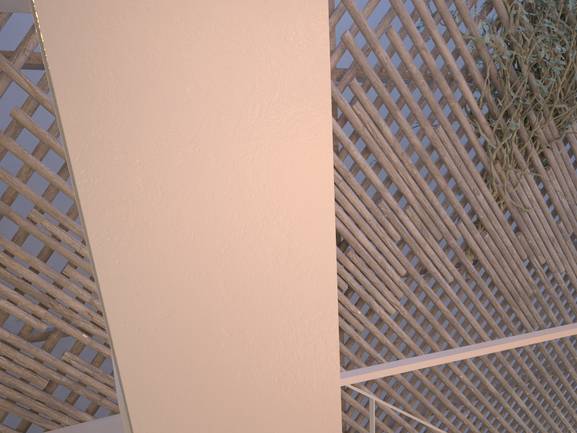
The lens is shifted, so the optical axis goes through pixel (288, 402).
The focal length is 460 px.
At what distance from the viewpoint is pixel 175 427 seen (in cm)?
31

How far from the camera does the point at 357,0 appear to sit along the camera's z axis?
2956 mm

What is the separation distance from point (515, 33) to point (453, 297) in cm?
108

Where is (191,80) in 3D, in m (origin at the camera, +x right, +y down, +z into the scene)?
(-0.05, -0.17, 0.24)

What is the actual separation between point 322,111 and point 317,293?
10cm

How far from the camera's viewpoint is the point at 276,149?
10.6 inches

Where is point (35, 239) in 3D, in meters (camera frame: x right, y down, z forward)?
(-1.51, -0.97, 2.77)

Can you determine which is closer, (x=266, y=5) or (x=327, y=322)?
(x=266, y=5)

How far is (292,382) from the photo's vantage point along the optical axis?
327 mm

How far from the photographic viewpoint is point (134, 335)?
276 mm

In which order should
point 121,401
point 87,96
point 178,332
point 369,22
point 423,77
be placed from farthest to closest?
point 369,22, point 423,77, point 121,401, point 178,332, point 87,96

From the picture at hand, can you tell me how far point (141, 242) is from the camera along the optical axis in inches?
10.3

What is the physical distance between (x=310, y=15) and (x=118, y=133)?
4.9 inches

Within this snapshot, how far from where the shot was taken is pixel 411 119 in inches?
74.8

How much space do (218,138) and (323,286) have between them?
11 centimetres

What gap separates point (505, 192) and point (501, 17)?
666 mm

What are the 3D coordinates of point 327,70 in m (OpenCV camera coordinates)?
(0.02, -0.19, 0.26)

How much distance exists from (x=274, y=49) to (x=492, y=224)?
2313 millimetres

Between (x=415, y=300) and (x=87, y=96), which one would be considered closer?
(x=87, y=96)

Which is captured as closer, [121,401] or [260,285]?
[260,285]

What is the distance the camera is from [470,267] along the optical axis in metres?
2.24

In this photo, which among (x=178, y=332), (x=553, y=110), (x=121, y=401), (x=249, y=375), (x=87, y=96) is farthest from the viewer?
(x=553, y=110)

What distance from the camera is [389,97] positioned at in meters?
1.76
